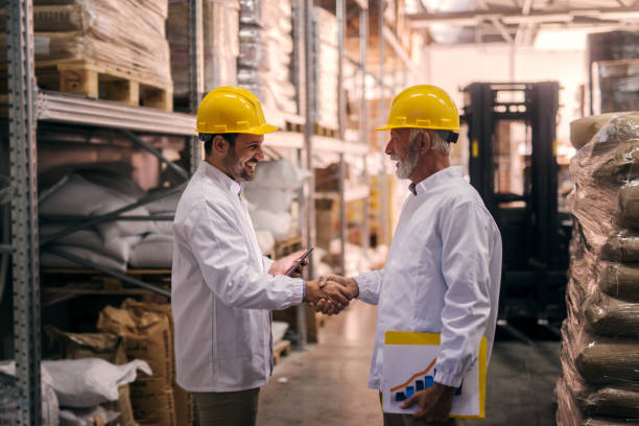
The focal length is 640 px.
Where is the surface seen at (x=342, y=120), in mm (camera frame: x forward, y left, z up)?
(8812, -321, 1264)

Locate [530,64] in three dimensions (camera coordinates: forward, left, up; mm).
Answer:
(19859, -6516, 4585)

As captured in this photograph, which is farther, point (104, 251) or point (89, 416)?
point (104, 251)

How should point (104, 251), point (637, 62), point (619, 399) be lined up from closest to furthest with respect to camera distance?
point (619, 399) → point (104, 251) → point (637, 62)

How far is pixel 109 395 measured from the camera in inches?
137

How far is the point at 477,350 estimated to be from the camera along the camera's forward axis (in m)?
2.23

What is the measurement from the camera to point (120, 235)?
15.3 ft

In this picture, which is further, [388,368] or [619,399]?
[619,399]

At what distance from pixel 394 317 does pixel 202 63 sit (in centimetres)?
296

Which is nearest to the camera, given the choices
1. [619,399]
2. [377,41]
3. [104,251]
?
[619,399]

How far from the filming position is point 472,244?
223 cm

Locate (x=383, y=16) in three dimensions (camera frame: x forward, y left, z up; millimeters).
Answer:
(10594, -1056, 3236)

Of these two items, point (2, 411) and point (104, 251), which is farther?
point (104, 251)

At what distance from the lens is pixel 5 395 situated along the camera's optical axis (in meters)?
3.03

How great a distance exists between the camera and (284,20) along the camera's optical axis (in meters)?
6.63

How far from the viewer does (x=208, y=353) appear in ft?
8.77

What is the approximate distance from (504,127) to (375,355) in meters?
10.8

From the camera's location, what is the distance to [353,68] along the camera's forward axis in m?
11.5

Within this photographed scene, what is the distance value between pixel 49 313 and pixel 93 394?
1.97 metres

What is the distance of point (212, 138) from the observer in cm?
292

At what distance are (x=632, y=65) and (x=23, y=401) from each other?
6.18 meters

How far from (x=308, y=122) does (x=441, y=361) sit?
5292mm

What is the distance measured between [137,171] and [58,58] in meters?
2.90
